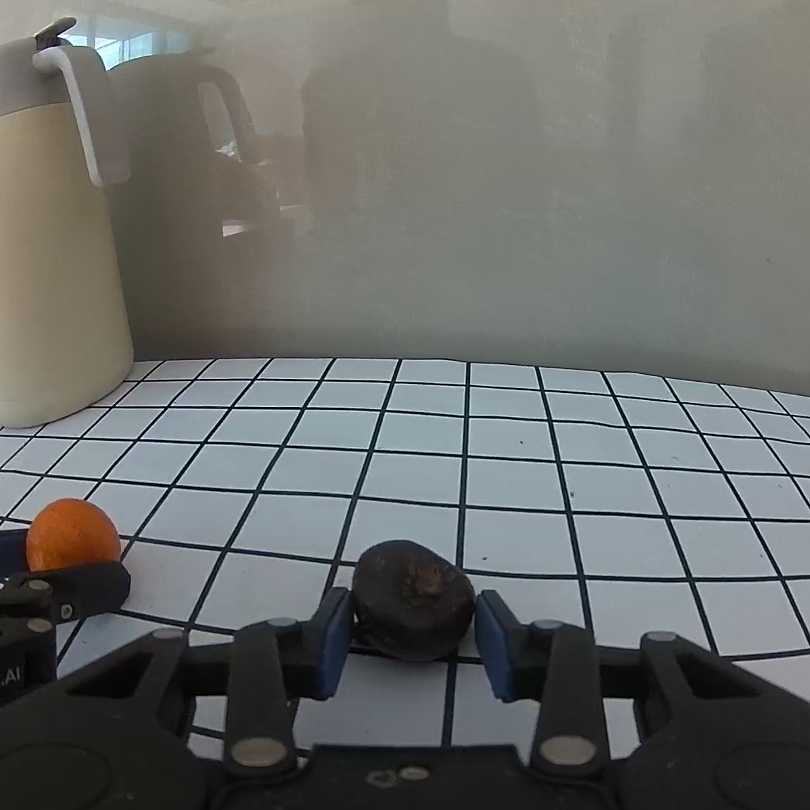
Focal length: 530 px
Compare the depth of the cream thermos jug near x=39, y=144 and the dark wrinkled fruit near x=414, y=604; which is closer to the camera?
The dark wrinkled fruit.
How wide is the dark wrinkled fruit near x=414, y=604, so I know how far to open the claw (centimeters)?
3.4 centimeters.
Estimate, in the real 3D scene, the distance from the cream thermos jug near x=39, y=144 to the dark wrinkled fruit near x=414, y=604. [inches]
13.5 inches.
